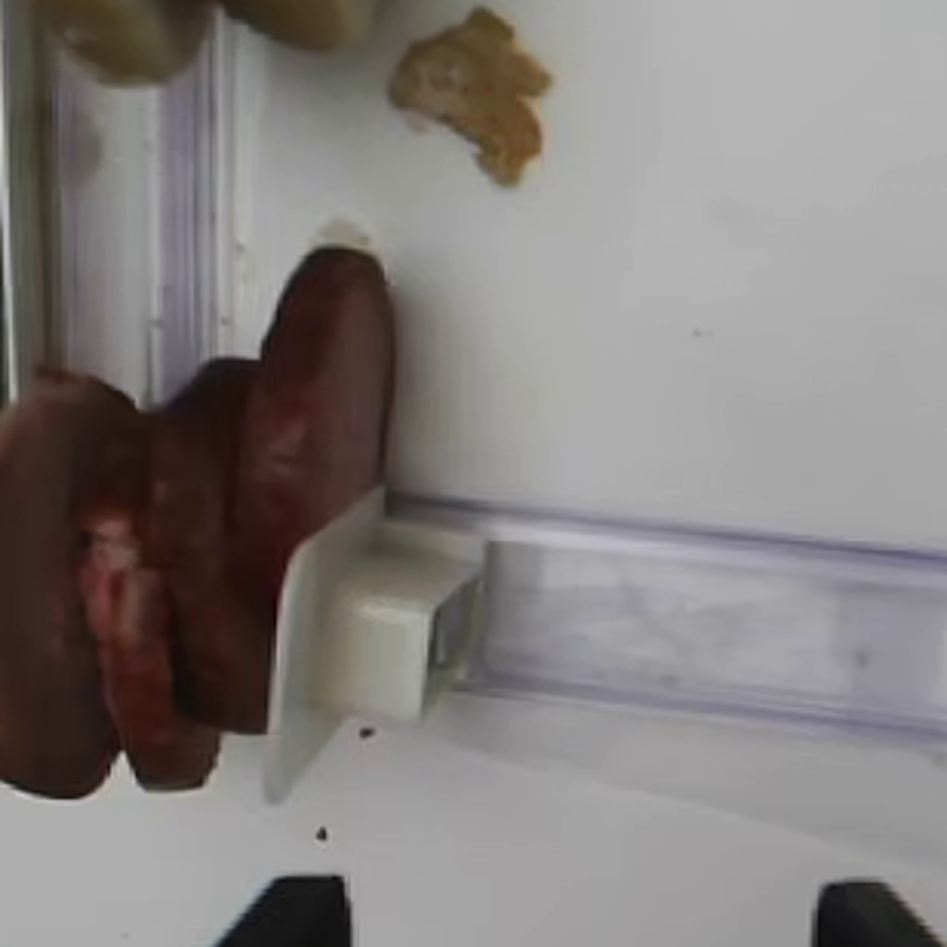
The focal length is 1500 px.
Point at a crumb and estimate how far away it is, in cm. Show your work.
Position in the image: (468, 84)
Endpoints: (420, 41), (543, 134)
Span in pixels = √((543 - 420)² + (134 - 41)²) = 154 px
Physical span ≈ 2.4 cm
Distance = focal length · physical span / span in pixels = 1500 · 2.4 / 154 = 23.4 cm
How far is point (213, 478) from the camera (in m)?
0.210
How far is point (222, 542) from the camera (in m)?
0.210
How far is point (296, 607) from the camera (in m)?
0.206
